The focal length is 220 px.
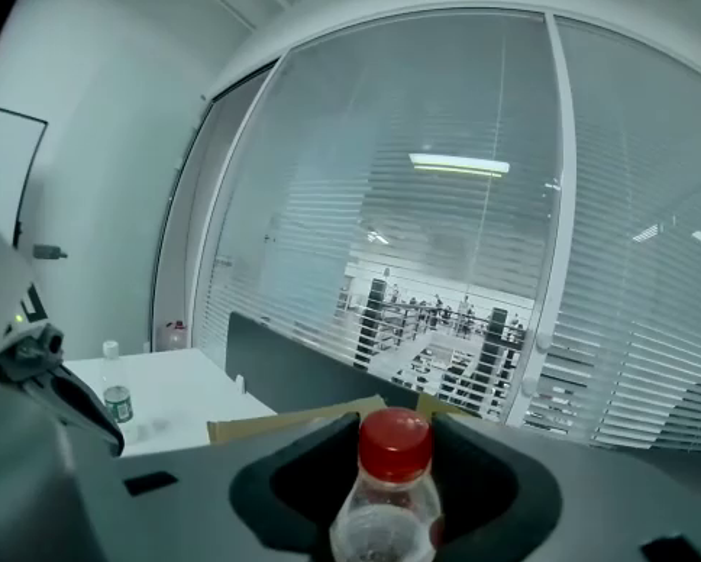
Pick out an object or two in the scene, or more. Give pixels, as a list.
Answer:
- red-capped bottle [385, 536]

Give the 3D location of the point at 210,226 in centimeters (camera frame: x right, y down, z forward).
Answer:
(-64.8, -25.6, 95.7)

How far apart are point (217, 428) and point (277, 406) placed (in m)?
0.427

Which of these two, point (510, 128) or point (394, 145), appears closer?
point (510, 128)

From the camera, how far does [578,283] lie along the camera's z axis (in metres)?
0.286

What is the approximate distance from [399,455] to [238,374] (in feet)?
2.548

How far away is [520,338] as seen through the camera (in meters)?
0.353

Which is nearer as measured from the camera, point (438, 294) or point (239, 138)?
point (438, 294)

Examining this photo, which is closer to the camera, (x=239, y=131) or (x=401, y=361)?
(x=401, y=361)

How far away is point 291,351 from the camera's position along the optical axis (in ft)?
1.905

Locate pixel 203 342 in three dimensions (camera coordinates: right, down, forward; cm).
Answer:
(-69.6, 26.7, 93.5)

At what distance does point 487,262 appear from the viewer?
0.409 metres

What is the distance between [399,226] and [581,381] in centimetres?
54.1

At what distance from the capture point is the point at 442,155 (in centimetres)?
48.5

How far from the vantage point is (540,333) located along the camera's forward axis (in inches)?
12.05

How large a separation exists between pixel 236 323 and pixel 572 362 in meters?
0.928

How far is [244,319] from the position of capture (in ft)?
2.284

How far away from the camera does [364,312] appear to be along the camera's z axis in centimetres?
56.0
